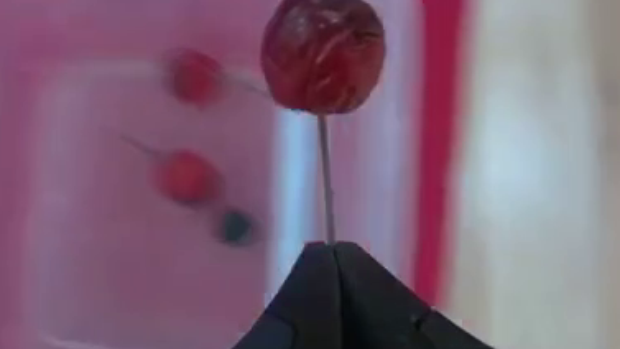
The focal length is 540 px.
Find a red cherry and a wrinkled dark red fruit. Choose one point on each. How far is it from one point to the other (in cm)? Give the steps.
Red cherry: at (188, 175), depth ≈ 21.6 cm
Wrinkled dark red fruit: at (323, 35), depth ≈ 10.2 cm
Offset across the image ≈ 5.3 cm
Depth offset = 21.6 - 10.2 = 11.4 cm
Distance = √(offset across the image² + depth offset²) = √(5.3² + 11.4²) = 12.6 cm
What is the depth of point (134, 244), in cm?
22.1
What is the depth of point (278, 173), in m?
0.22
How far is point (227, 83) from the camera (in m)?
0.22
